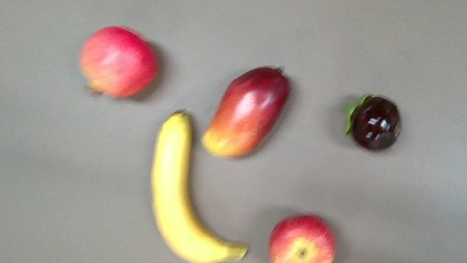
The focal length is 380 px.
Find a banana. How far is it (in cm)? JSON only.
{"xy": [179, 195], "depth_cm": 44.7}
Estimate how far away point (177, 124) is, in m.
0.45
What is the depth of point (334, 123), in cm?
46.2
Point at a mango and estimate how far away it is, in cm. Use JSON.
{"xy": [246, 111], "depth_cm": 41.5}
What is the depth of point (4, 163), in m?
0.49
